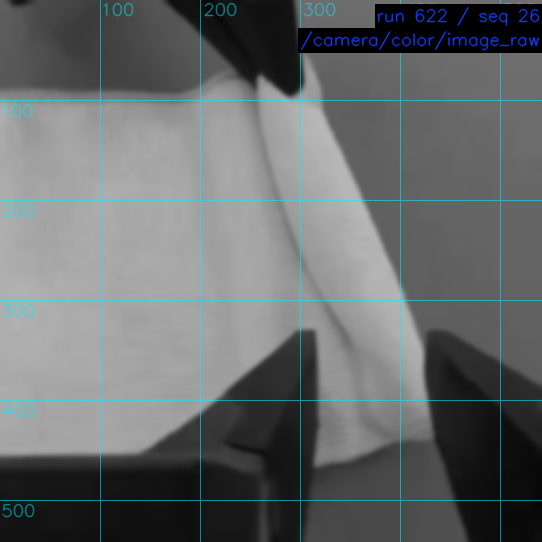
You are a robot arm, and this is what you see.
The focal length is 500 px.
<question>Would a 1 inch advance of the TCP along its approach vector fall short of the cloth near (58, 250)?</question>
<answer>Yes.</answer>
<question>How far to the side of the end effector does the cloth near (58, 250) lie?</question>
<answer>Left by 3.7 inches.</answer>
